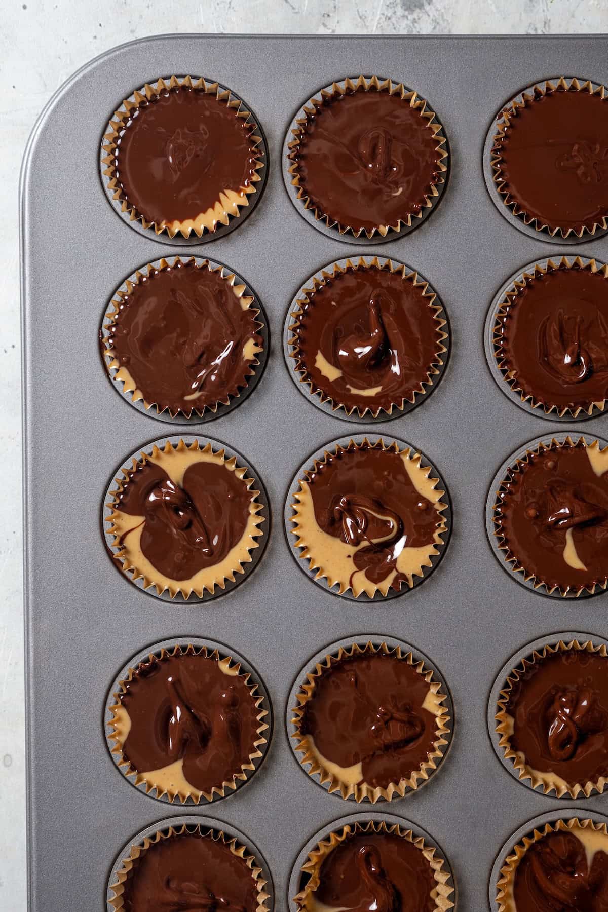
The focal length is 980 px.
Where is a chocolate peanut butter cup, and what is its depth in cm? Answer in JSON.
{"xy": [185, 519], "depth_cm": 27.2}
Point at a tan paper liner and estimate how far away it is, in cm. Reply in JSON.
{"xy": [365, 787], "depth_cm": 27.1}
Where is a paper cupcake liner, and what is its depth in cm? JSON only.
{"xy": [306, 200], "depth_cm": 27.4}
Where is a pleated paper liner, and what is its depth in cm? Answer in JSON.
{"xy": [212, 574], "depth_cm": 27.2}
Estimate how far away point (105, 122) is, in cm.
27.5
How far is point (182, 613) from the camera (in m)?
0.273
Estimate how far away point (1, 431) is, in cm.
30.8
